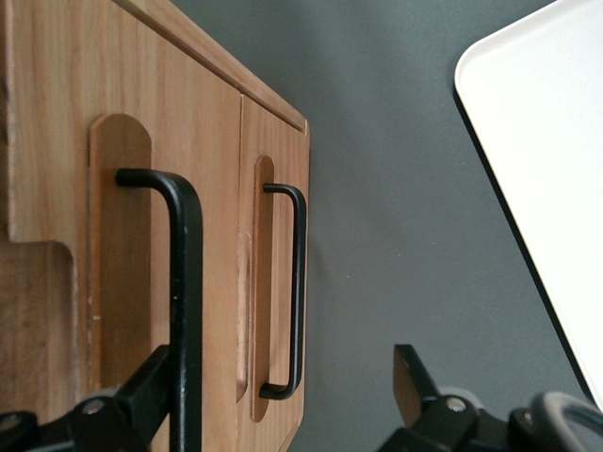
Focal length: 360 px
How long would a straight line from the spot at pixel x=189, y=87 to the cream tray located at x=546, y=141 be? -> around 31.8 centimetres
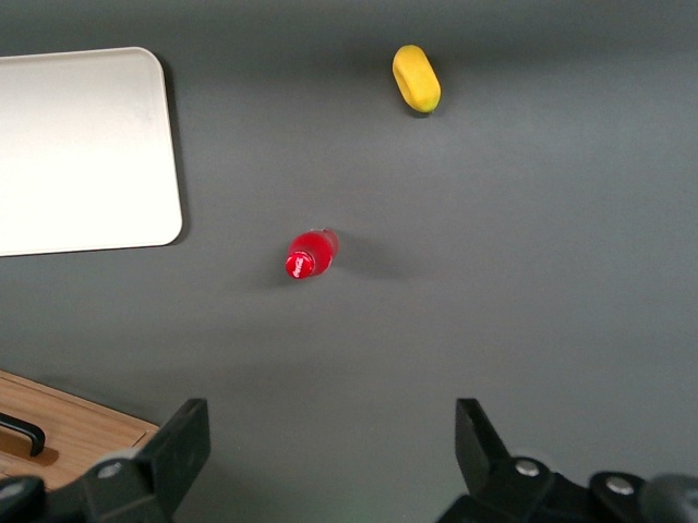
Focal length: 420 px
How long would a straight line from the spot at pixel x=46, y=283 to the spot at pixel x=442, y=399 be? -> around 61.7 centimetres
